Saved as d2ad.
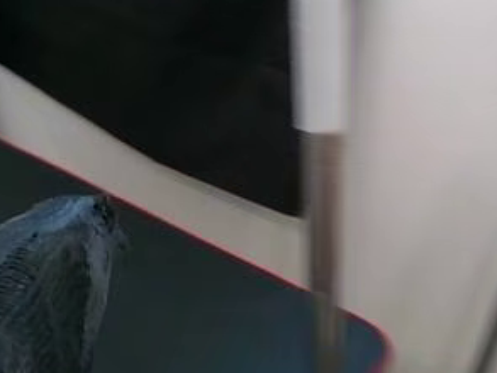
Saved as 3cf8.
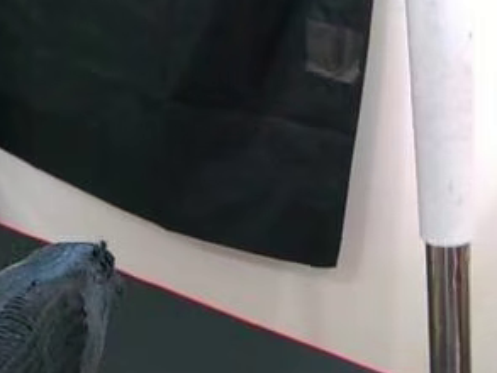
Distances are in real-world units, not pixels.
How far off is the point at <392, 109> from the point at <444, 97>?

54.1 centimetres.

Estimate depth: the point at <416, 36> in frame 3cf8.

21.4 centimetres.

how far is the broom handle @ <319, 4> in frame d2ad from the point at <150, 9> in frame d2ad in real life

61.8 centimetres.

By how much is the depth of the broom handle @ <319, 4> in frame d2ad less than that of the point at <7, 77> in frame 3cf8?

66.7 centimetres.

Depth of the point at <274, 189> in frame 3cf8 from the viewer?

80.1 centimetres.

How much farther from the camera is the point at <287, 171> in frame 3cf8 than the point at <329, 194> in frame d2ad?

46.6 centimetres.

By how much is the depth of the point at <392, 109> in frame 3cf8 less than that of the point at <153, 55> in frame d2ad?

12.9 centimetres.

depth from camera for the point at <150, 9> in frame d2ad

85.2 centimetres.

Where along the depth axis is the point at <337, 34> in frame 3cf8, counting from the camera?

69.4 centimetres.

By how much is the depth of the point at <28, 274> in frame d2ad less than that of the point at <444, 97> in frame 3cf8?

14.1 centimetres.

